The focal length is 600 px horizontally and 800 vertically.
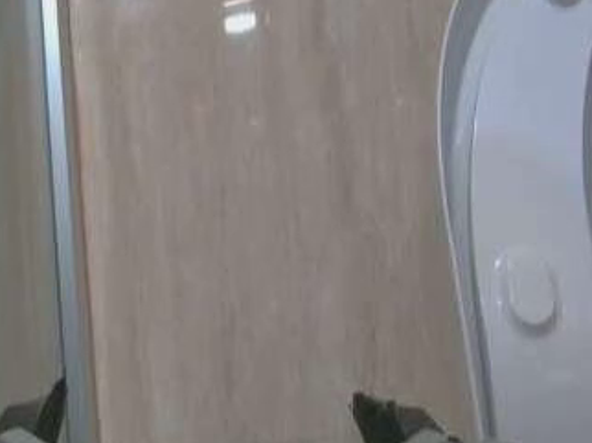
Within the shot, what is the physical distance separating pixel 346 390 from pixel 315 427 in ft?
0.17

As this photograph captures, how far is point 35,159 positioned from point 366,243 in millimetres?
441

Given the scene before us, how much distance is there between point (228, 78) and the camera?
0.84 metres

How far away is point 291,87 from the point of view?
84.4 centimetres

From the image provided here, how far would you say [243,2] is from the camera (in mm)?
856

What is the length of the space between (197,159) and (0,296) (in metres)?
0.32

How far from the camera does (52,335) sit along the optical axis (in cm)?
71.1

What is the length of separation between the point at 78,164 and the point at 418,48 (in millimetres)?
485

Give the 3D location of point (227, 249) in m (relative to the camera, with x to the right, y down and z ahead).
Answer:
(-0.098, 0.027, 0.812)

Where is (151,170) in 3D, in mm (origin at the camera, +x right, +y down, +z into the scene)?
(-206, -55, 821)

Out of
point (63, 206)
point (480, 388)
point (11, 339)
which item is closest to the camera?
point (480, 388)

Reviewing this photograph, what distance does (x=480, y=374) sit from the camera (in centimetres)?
44.8

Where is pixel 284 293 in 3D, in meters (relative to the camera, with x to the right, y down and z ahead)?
(-0.021, 0.071, 0.807)

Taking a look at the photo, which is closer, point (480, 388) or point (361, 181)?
point (480, 388)

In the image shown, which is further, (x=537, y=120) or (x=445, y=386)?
(x=445, y=386)

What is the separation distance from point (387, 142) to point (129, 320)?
392 millimetres

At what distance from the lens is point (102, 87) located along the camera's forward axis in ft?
2.74

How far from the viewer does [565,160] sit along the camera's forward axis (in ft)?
1.62

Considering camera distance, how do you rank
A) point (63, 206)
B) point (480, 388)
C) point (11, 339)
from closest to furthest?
point (480, 388) < point (11, 339) < point (63, 206)

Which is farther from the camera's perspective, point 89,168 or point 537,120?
point 89,168

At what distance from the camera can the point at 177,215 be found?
815 mm

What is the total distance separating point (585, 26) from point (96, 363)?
0.62 meters

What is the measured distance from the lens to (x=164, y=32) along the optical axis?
84.7cm
